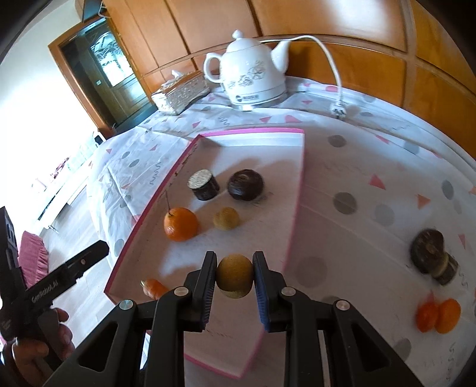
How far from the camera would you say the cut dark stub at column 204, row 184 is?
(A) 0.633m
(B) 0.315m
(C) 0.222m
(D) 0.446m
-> C
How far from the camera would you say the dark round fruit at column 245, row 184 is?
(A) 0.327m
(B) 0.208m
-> B
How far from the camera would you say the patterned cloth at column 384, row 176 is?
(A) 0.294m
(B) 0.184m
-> B
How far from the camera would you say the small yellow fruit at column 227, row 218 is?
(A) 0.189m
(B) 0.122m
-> A
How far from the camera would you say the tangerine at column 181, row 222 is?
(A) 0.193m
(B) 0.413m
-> A
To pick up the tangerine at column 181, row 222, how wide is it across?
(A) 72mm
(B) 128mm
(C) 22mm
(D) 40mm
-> D
